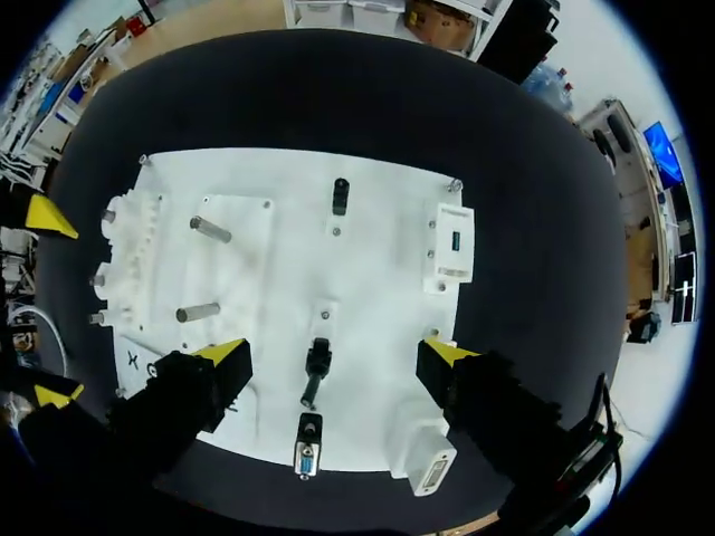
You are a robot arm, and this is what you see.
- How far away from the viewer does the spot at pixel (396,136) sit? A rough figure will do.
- About 7 in.
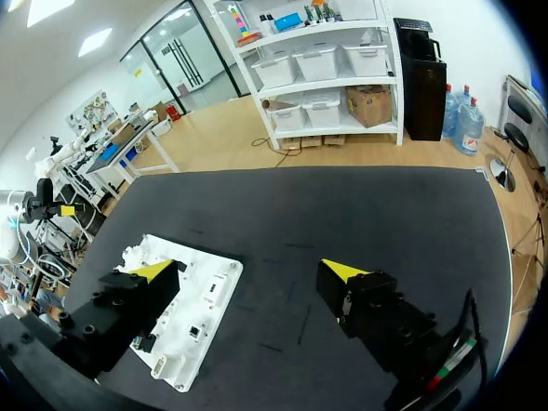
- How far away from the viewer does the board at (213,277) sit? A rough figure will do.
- About 11 in.
